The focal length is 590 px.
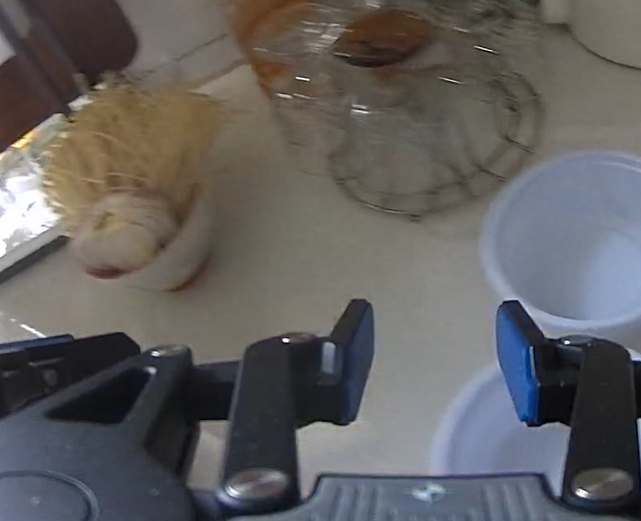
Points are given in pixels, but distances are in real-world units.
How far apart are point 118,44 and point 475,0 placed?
0.338m

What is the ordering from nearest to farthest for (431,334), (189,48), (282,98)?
(431,334) → (282,98) → (189,48)

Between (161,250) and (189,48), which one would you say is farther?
(189,48)

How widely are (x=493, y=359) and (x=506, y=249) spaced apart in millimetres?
63

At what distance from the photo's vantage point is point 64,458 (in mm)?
64

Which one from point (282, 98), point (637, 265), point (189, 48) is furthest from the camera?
point (189, 48)

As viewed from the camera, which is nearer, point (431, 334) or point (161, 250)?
point (431, 334)

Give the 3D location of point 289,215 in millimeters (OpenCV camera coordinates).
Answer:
(-24, -35, 453)

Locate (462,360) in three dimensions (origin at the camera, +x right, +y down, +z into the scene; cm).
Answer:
(7.9, 5.9, 32.6)

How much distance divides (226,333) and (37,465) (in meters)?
0.352

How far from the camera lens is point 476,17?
1.126 ft

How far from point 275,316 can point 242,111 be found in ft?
0.827

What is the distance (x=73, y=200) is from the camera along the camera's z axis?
0.422 m

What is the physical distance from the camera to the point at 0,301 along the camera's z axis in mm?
561

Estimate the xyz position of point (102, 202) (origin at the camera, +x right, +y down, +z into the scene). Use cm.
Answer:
(-15.2, -3.5, 38.8)

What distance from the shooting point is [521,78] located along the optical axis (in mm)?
425

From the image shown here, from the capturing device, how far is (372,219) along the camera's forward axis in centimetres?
41.6

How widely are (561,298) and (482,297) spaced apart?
0.048 metres

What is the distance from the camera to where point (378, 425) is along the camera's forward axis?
32.5 cm

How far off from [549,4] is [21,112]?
1.669 ft

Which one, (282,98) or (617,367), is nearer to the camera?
(617,367)

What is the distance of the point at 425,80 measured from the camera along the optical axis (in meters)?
0.333

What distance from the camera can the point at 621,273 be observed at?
0.304 meters
